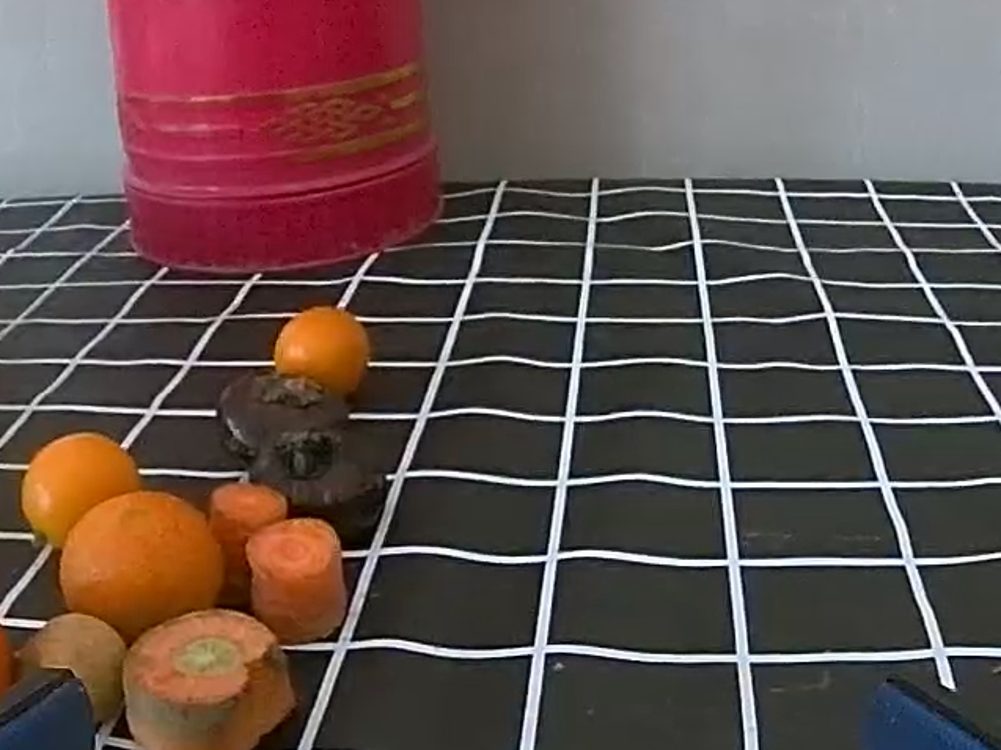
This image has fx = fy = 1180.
### If the frame stays fixed, which way must the picture move to put the cut carrot chunk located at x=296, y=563 in the centre, left or right?
Right.

### In Hebrew reading order, which of the small orange located at x=77, y=472 or the cut carrot chunk would be read last?
The small orange.

